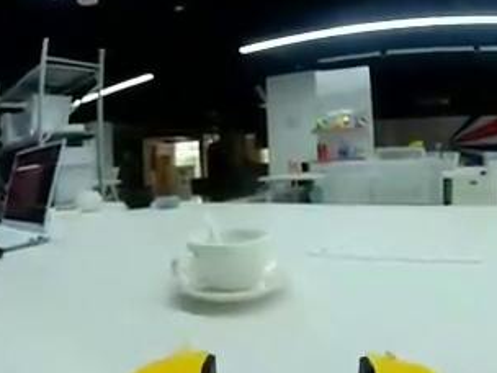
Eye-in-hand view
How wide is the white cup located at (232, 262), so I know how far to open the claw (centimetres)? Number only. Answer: 9.0
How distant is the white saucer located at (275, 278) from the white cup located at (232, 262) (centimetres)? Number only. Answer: 8.0
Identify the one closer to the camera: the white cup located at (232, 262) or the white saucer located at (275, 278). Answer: white cup
